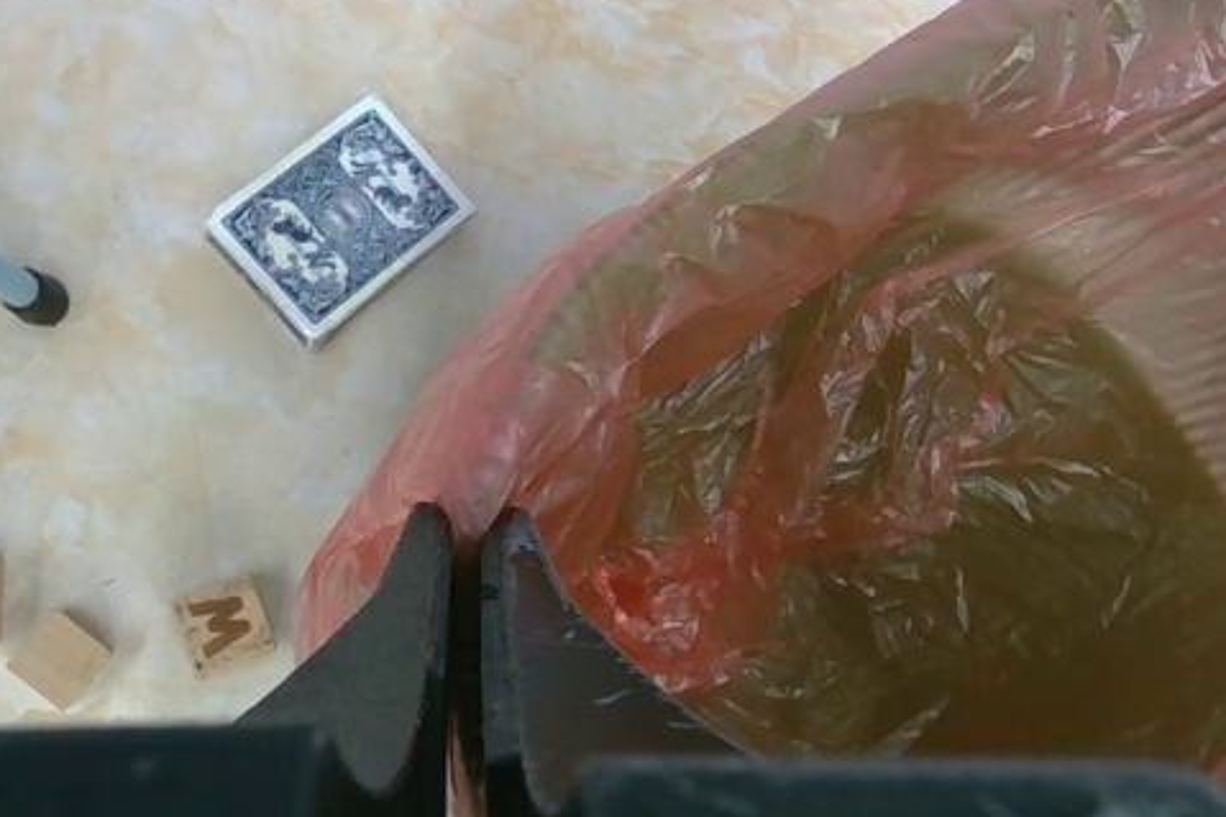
the playing card_width	0.063 m
the playing card major axis length	0.090 m
sensor-to-bag at pixel (1004, 423) distance	0.279 m
the playing card depth	0.441 m
